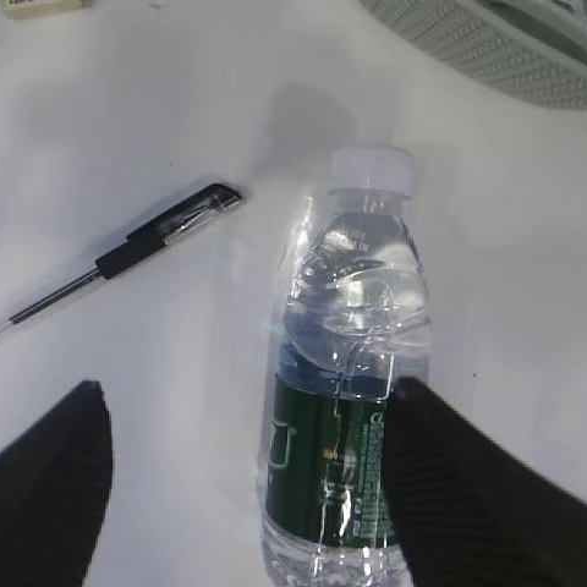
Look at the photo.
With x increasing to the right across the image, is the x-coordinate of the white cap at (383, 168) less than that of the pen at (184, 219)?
no

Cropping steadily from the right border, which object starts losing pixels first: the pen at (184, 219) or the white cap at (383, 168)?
the white cap

